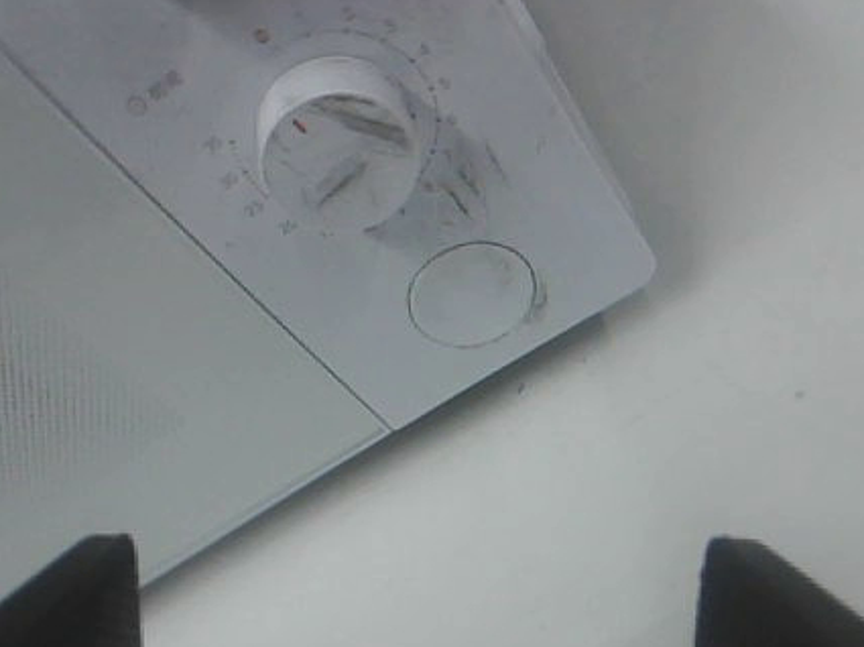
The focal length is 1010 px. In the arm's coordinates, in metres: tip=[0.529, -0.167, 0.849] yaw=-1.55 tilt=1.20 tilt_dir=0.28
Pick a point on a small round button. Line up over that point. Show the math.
Small round button: at (472, 291)
Spot straight below the gripper: below the picture
Gap right in the picture ≈ -0.031 m
Gap up in the picture ≈ 0.141 m
Picture right, in the arm's axes = (cos(yaw), sin(yaw)) = (cos(-1.55), sin(-1.55)) = (0.021, -1.000)
Picture up, in the arm's axes = (-sin(yaw), cos(yaw)) = (1.000, 0.021)
Move = gap right × picture right + gap up × picture up = -0.031 × (0.021, -1.000) + 0.141 × (1.000, 0.021) = (0.140, 0.034) m
Target = tip + move = (0.529, -0.167) + (0.140, 0.034) = (0.669, -0.133) m
Length of the move = √(0.140² + 0.034²) = 0.144 m
Lined up already (within 0.02 m)? 0.144 ≥ 0.02, so no
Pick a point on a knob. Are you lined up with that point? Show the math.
Knob: at (342, 157)
Spot straight below the gripper: below the picture
Gap right in the picture ≈ -0.028 m
Gap up in the picture ≈ 0.127 m
Picture right, in the arm's axes = (cos(yaw), sin(yaw)) = (cos(-1.55), sin(-1.55)) = (0.021, -1.000)
Picture up, in the arm's axes = (-sin(yaw), cos(yaw)) = (1.000, 0.021)
Move = gap right × picture right + gap up × picture up = -0.028 × (0.021, -1.000) + 0.127 × (1.000, 0.021) = (0.126, 0.031) m
Target = tip + move = (0.529, -0.167) + (0.126, 0.031) = (0.655, -0.136) m
Length of the move = √(0.126² + 0.031²) = 0.130 m
Lined up (within 0.02 m)? 0.130 ≥ 0.02, so no
